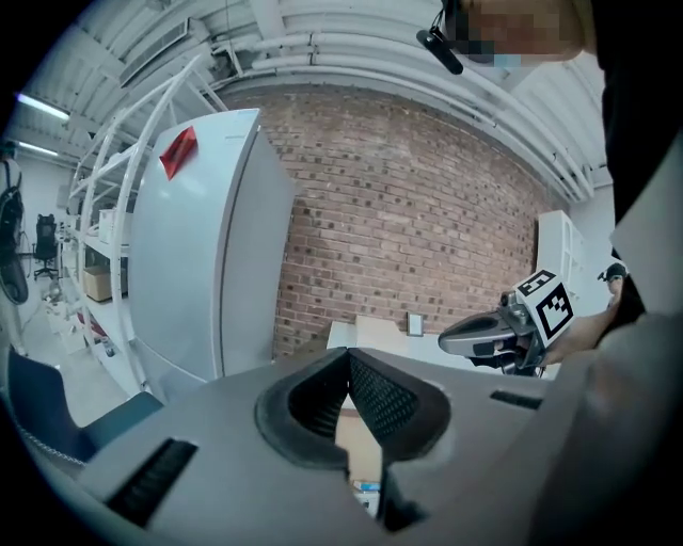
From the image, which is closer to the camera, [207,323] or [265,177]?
[207,323]

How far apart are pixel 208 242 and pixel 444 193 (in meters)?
1.269

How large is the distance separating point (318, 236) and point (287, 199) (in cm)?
27.1

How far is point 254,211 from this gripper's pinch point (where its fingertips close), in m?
0.564

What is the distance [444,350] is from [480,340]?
51 millimetres

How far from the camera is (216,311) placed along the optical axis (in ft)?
1.243

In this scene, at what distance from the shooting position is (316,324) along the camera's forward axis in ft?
3.185

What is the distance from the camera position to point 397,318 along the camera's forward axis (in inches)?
38.57

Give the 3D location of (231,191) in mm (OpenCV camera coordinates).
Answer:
(-297, -210, 351)

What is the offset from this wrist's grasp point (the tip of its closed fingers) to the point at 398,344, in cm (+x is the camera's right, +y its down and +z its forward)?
(24.0, 28.3, 55.9)

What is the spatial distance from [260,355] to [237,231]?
0.645 m

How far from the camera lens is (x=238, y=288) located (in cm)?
48.8

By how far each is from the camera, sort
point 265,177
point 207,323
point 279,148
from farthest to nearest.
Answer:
point 279,148 > point 265,177 > point 207,323

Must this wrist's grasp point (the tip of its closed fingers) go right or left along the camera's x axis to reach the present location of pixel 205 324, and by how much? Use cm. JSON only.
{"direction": "left", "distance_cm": 39.0}

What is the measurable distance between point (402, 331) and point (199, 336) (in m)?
1.041

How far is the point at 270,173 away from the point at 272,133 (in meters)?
0.709

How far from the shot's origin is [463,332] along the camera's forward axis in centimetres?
19.0

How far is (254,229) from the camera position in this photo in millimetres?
525

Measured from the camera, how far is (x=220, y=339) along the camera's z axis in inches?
15.85

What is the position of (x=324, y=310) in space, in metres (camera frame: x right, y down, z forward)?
(-0.113, 0.247, 0.966)

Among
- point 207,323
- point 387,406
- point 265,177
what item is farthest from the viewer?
point 265,177

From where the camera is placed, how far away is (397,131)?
0.888 meters

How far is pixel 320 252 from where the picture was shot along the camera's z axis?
942 millimetres

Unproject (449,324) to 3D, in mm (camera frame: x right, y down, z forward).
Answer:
(753, 385, 992)

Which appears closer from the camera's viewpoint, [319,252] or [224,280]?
[224,280]

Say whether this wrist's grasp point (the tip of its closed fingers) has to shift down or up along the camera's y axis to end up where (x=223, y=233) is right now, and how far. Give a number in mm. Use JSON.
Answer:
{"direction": "up", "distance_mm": 154}

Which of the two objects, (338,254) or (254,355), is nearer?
(254,355)
